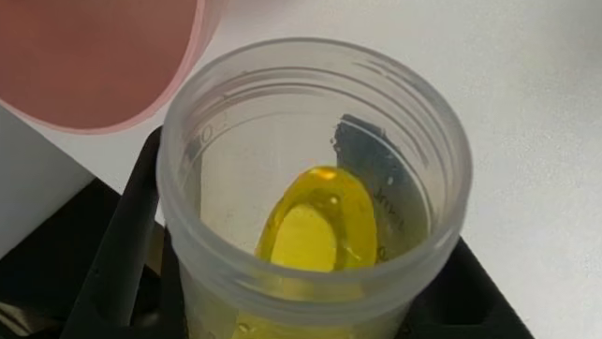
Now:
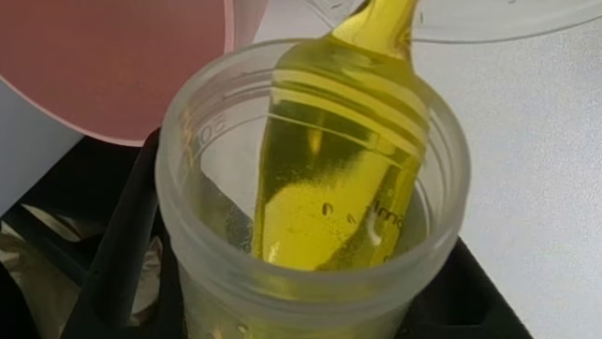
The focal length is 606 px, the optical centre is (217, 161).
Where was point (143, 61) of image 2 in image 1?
[117, 69]
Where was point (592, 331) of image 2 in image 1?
[550, 332]
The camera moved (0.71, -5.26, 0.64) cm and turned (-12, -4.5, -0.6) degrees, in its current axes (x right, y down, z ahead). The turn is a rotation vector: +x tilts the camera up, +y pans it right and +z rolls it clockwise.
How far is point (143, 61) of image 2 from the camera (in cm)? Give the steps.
Same point in image 1: (117, 69)
Lens distortion: small
With the camera's turn undone = (117, 69) rotated by (12, 4.5, 0.6) degrees = (163, -66)
Disparity in y = -66 − 61 = -127 px
Pixels from centre = -66 − 161 = -227 px
Depth = (focal length × move down − pixels from centre × move ahead) ÷ disparity = (606 × (-5.26) − (-227) × 0.64) ÷ (-127) = (-3187.56 − (-145.28)) ÷ (-127) = -3042.28 ÷ (-127) = 24.0 cm
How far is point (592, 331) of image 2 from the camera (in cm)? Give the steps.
Same point in image 1: (550, 332)
Lens distortion: small
With the camera's turn undone = (550, 332) rotated by (12, 4.5, 0.6) degrees = (600, 209)
Disparity in y = 209 − 331 = -122 px
Pixels from centre = 209 − 161 = 48 px
Depth = (focal length × move down − pixels from centre × move ahead) ÷ disparity = (606 × (-5.26) − 48 × 0.64) ÷ (-122) = (-3187.56 − 30.72) ÷ (-122) = -3218.28 ÷ (-122) = 26.4 cm
